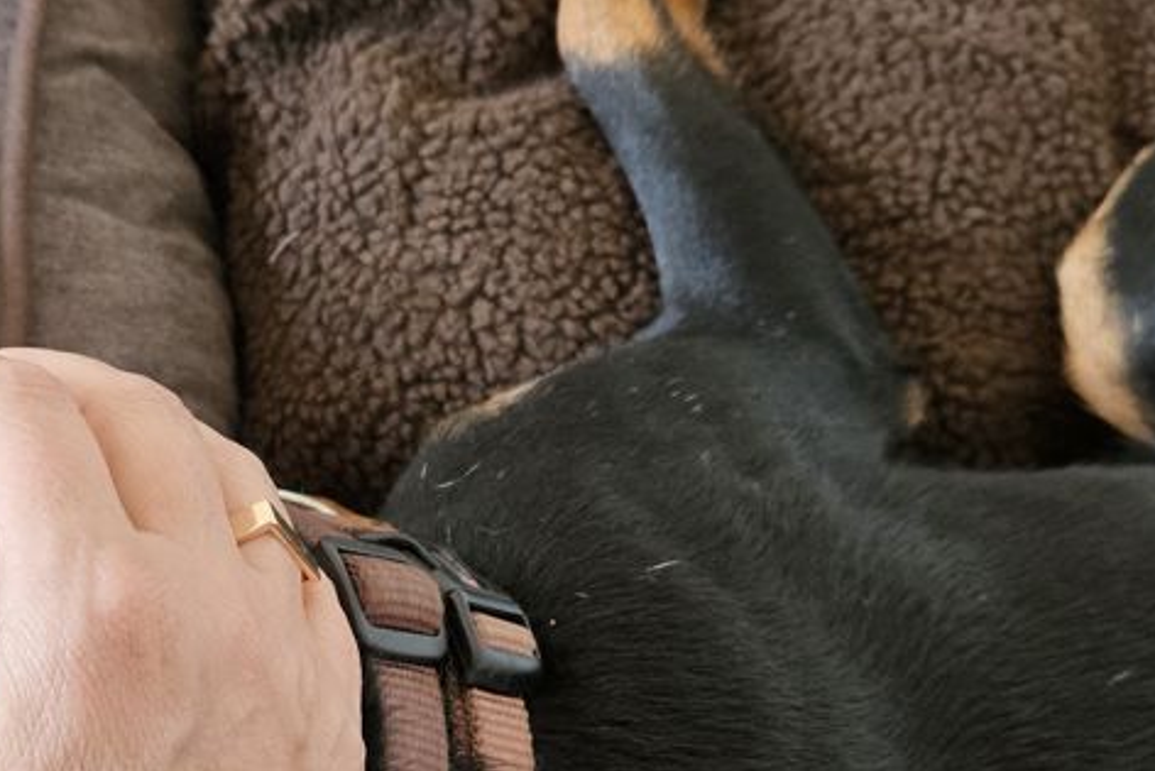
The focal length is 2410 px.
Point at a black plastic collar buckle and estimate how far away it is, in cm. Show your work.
Position in the image: (451, 613)
Edges: (311, 539), (539, 679)
Size in the image = √((539 - 311)² + (679 - 539)²) = 268 px
Real size ≈ 5.0 cm
Distance = focal length × real size / size in the image = 2410 × 5.0 / 268 = 45.0 cm
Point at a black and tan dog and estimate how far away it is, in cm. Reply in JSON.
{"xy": [745, 608], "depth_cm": 50.1}
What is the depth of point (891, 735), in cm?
49.6
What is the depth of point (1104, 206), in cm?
61.5
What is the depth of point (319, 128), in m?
0.623
